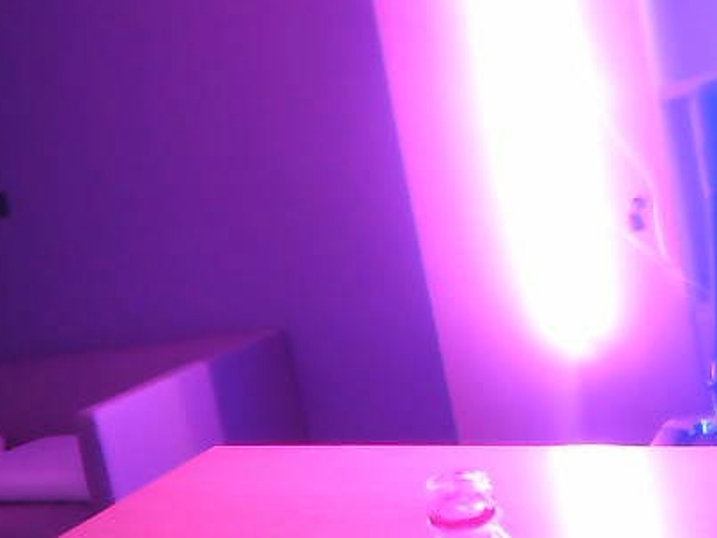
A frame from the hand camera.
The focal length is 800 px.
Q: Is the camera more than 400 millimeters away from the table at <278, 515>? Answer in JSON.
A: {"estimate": true}
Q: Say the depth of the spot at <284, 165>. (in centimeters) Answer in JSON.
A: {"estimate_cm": 245.7}
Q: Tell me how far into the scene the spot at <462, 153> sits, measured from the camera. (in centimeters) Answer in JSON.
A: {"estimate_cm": 169.4}
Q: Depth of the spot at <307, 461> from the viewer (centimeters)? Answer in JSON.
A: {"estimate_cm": 116.2}
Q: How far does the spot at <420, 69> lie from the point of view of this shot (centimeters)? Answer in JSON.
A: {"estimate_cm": 170.8}
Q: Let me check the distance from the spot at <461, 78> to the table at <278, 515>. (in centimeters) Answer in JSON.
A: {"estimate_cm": 101.5}
